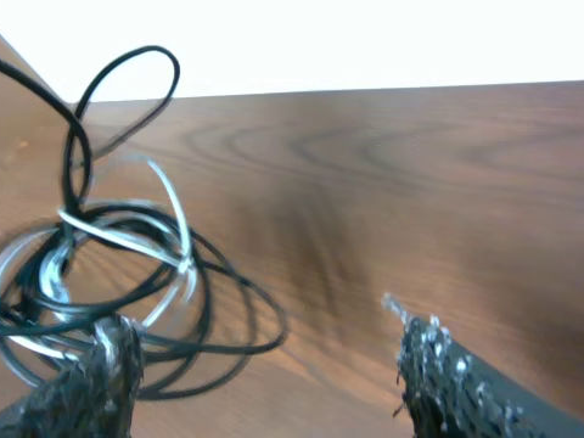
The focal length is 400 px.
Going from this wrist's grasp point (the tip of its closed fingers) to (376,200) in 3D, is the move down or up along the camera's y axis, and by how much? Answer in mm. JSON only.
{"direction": "up", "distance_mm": 53}

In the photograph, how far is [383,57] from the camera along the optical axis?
461mm

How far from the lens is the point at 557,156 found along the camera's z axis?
355 millimetres

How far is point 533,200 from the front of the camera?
0.339 metres

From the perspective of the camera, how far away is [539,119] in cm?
38.4

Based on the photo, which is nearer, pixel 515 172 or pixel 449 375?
pixel 449 375

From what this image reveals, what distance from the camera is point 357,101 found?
498 mm

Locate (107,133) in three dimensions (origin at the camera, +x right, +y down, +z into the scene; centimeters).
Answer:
(-34.6, -16.1, 71.2)

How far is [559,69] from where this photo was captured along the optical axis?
1.294ft

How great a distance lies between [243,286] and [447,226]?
195 millimetres

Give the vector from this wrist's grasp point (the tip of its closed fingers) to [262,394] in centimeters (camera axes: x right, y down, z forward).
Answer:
(-1.7, 10.7, 22.3)

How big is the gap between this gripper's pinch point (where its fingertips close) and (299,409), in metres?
0.235

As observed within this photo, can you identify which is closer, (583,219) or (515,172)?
(583,219)

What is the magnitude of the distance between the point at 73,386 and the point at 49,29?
2.794ft

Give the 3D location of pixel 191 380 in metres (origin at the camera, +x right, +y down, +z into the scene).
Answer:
(-0.090, 0.144, 0.347)

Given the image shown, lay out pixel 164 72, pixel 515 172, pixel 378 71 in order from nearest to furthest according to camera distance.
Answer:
1. pixel 515 172
2. pixel 378 71
3. pixel 164 72

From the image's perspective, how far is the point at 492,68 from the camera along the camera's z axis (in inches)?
16.50

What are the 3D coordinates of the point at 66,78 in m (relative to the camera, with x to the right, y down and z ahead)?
(-0.496, -0.309, 0.824)

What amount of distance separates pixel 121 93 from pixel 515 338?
2.531 feet

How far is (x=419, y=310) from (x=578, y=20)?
0.933 feet

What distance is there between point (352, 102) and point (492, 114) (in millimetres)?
160

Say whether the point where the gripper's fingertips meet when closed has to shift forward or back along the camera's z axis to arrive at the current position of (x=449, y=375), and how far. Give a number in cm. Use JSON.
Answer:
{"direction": "back", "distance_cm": 1.8}

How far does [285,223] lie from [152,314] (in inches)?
6.71

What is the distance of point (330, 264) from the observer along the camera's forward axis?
1.213 ft

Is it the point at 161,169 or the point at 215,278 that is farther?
the point at 161,169

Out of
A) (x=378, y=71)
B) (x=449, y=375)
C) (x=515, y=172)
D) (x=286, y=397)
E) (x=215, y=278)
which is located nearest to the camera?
(x=449, y=375)

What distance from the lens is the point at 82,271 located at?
1.622 feet
